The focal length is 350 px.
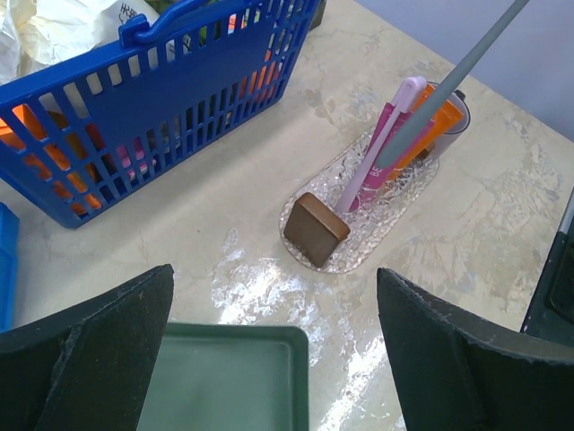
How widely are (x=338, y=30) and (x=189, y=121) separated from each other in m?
0.39

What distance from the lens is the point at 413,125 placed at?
262 millimetres

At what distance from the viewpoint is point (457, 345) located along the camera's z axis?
7.8 cm

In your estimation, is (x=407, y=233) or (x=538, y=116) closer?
(x=407, y=233)

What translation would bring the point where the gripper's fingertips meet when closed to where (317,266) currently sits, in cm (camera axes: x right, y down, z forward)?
(3.7, 2.9, 24.6)

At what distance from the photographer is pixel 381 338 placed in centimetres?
37.6

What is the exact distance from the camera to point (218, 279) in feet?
1.22

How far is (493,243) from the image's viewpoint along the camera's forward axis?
1.528 ft

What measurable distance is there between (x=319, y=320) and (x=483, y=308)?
8.12 inches

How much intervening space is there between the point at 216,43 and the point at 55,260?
26.5 centimetres

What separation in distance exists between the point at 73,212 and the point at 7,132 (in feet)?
0.41

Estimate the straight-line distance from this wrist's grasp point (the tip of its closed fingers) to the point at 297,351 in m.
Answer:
0.21

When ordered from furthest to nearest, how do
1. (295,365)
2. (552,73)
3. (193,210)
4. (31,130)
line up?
(552,73) > (193,210) > (295,365) > (31,130)

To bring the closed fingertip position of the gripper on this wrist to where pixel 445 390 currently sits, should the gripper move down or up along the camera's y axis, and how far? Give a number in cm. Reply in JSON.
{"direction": "down", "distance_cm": 1.7}

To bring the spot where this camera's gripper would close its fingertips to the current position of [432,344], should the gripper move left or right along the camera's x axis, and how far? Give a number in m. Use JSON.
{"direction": "right", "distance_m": 0.045}

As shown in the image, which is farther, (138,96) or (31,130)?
(138,96)

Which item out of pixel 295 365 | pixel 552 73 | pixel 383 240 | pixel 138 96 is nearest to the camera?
pixel 138 96

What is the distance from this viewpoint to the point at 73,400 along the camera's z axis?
0.08m

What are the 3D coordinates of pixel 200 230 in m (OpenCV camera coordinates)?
(-0.104, 0.013, 0.394)

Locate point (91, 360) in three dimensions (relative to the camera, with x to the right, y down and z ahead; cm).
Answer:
(-5.0, 3.5, 8.6)

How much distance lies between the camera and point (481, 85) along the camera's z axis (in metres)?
0.63

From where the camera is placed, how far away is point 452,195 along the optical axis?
0.49 meters

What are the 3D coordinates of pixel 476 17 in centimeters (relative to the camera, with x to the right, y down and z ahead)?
(32.3, -35.2, 60.6)

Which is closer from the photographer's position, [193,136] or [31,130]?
[31,130]

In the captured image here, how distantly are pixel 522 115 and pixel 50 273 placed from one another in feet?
2.44

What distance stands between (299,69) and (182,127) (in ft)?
0.87

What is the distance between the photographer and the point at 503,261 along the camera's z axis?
1.493 ft
